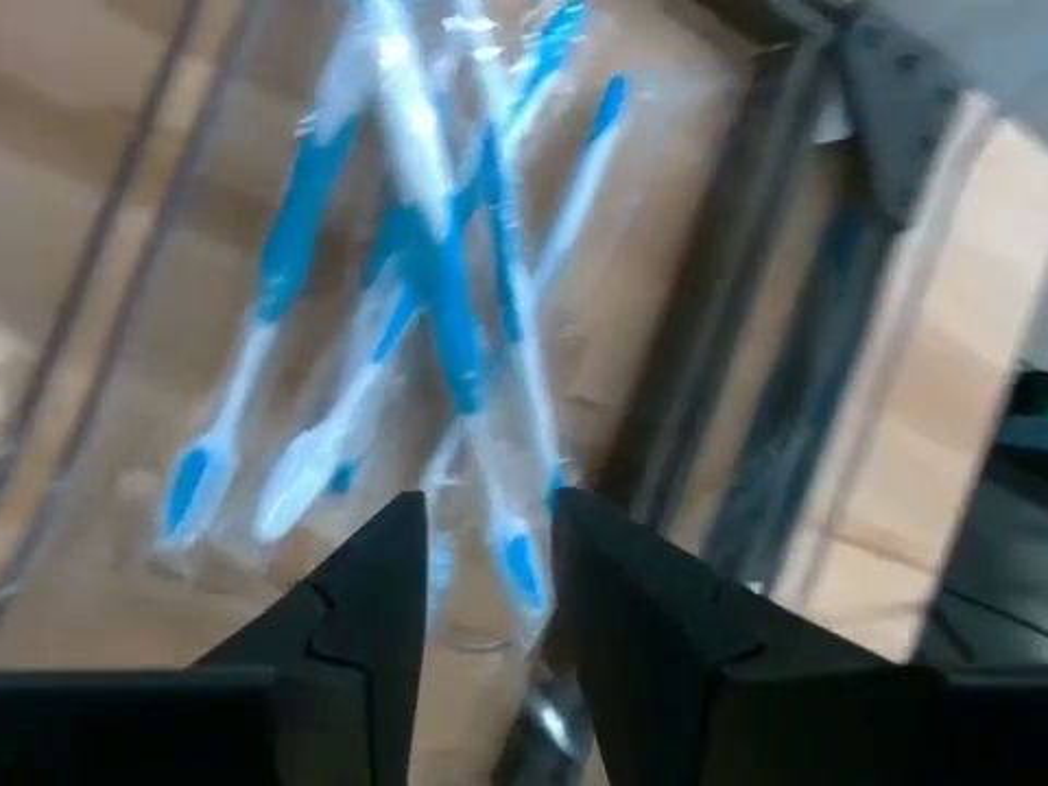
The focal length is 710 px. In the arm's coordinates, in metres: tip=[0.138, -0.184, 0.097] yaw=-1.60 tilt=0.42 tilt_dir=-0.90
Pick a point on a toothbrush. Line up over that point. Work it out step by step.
Toothbrush: pixel (208, 461)
Going straight down, the gripper lands at: (355, 426)
Error right in the image ≈ -0.041 m
Error up in the image ≈ -0.006 m
Image right, in the arm's axes = (cos(yaw), sin(yaw)) = (cos(-1.60), sin(-1.60)) = (-0.029, -1.000)
Image up, in the arm's axes = (-sin(yaw), cos(yaw)) = (1.000, -0.029)
Move = error right × image right + error up × image up = -0.041 × (-0.029, -1.000) + (-0.006) × (1.000, -0.029) = (-0.005, 0.041) m
Target = tip + move = (0.138, -0.184) + (-0.005, 0.041) = (0.133, -0.143) m
Distance to move = √((-0.005)² + 0.041²) = 0.041 m
Lined up before moving (within 0.02 m)? 0.041 ≥ 0.02, so no
